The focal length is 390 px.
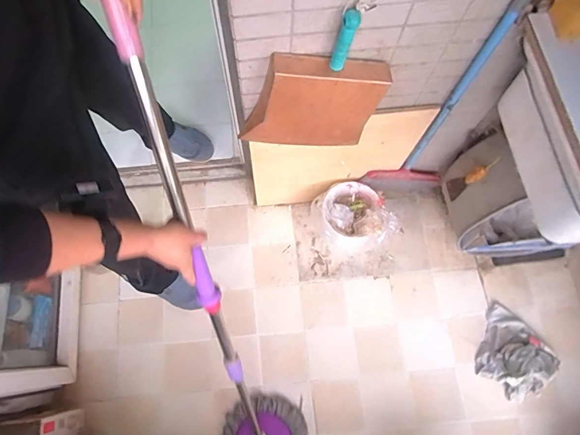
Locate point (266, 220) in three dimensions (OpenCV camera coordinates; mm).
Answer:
(-83, 9, 1331)

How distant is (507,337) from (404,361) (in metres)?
0.317

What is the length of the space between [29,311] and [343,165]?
1024 millimetres

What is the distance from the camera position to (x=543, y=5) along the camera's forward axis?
0.649 m

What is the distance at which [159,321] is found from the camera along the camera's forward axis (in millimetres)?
1229

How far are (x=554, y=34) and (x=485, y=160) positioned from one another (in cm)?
40.6

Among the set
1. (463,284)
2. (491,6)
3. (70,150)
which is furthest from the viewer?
(463,284)

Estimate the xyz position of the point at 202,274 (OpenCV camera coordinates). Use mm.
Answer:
(-153, 99, 665)

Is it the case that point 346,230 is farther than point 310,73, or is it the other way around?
point 346,230

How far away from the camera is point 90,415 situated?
1.111 meters

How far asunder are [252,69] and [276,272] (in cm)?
72.9

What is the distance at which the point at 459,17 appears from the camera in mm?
669

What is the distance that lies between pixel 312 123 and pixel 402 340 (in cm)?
75.9

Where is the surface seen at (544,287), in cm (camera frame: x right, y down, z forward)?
(82.6, 22.8, 131.6)

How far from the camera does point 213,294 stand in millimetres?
701

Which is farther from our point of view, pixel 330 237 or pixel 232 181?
pixel 232 181

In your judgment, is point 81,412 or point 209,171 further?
point 209,171

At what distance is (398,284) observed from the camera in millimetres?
1284

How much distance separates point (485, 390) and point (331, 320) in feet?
1.577

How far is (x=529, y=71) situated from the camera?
68.7 centimetres

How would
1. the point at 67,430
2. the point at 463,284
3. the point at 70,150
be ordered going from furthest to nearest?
1. the point at 463,284
2. the point at 67,430
3. the point at 70,150

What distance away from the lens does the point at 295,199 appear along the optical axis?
1.304 metres

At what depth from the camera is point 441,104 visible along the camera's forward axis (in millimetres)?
895
